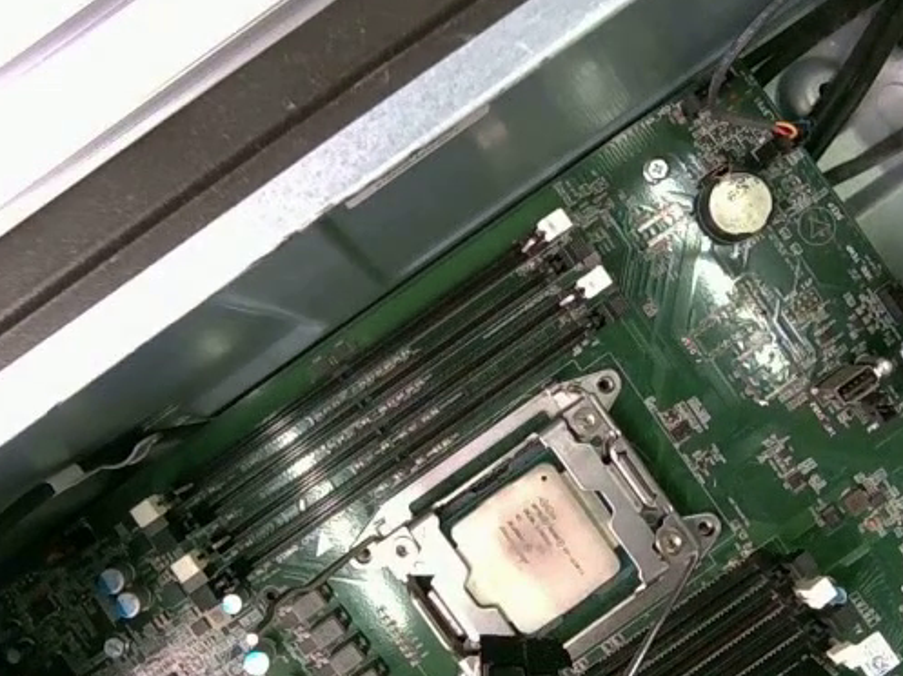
Does the width of the cpu exceed 3.5 inches?
Answer: no
